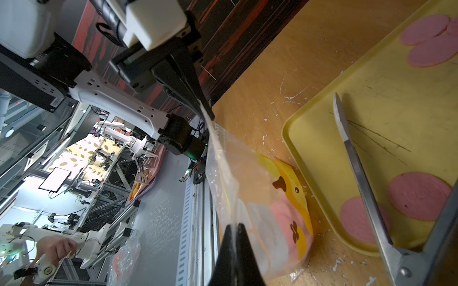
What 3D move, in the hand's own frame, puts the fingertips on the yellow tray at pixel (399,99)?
Right: 21.0 cm, up: 4.2 cm and forward: 14.1 cm.
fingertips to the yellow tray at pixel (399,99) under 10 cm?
No.
